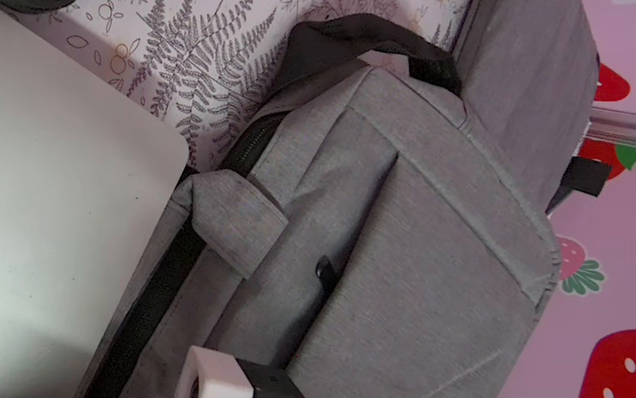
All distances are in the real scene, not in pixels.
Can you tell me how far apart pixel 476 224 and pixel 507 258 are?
54 millimetres

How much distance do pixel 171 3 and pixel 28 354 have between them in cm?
16.0

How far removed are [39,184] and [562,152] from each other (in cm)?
58.4

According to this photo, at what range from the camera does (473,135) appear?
378 millimetres

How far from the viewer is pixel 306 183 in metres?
0.30

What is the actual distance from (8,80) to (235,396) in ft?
0.43

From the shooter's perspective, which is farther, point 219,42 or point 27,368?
point 219,42

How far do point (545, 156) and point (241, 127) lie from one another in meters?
0.40

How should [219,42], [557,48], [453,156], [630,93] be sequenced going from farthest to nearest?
1. [630,93]
2. [557,48]
3. [453,156]
4. [219,42]

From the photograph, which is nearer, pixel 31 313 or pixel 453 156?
pixel 31 313

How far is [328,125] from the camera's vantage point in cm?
29.5

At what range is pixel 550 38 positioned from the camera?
537 millimetres

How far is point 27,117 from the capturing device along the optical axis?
0.560ft

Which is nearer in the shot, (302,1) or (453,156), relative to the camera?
(302,1)

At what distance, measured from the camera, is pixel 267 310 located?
11.87 inches

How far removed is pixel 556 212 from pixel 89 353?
0.82m

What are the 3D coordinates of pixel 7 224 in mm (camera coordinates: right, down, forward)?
(-115, 11, 174)

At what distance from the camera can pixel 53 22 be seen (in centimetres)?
18.7

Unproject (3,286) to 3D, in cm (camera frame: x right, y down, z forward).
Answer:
(-11.8, 3.3, 17.9)

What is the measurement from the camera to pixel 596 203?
0.91 meters

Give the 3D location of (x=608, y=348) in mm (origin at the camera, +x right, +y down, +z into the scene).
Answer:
(341, 167, 851)

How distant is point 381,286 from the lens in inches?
13.32

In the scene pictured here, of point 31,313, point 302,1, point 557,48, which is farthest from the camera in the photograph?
point 557,48
